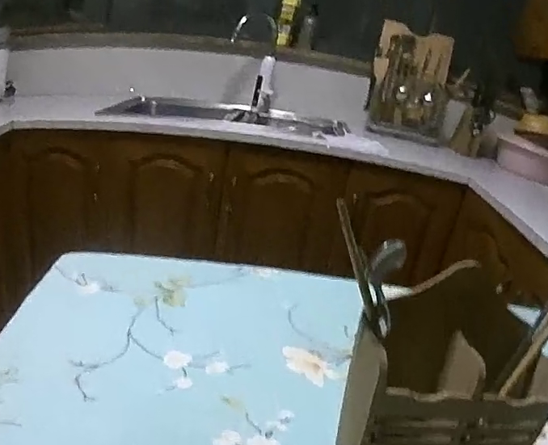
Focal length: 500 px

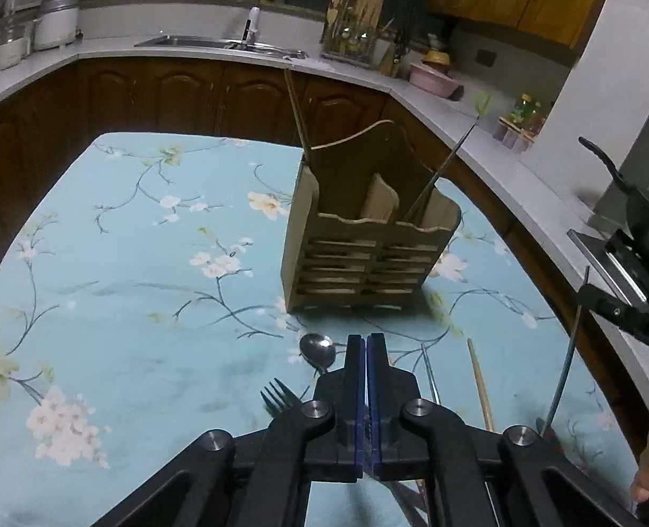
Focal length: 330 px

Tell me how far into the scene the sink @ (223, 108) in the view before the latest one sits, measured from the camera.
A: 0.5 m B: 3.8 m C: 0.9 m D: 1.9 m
D
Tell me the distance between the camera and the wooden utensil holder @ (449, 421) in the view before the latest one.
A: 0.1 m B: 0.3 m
B
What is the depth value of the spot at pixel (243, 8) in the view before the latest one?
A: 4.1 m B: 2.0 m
B
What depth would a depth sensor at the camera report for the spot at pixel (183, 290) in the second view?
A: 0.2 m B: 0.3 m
B
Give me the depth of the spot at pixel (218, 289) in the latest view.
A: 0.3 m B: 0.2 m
A
